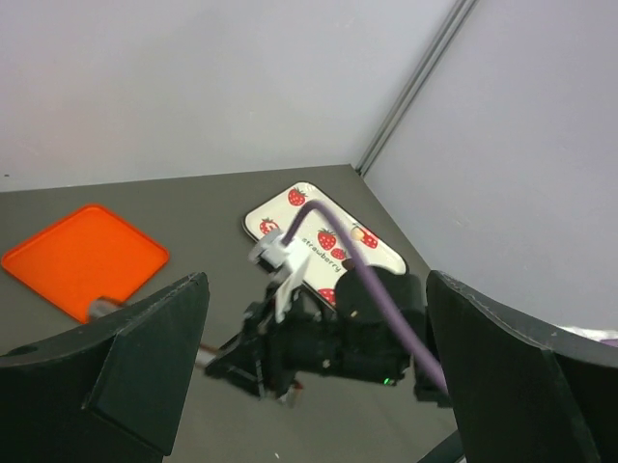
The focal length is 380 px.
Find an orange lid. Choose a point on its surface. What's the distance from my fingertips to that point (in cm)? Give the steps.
Where the fingertips would meet: pixel (316, 280), depth ≈ 14.9 cm
Orange lid: pixel (91, 256), depth ≈ 63.3 cm
Forward = object depth - fingertip depth = 63.3 - 14.9 = 48.4 cm
Right of the fingertips ≈ -37.8 cm
Down from the fingertips ≈ 2.1 cm
Straight-line distance = √(forward² + right² + down²) = √(48.4² + (-37.8)² + 2.1²) = 61.4 cm
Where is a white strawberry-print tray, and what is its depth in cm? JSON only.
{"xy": [277, 212], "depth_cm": 87.3}
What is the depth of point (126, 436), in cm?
8.7
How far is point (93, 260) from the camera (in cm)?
63.0
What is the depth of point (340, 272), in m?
0.830
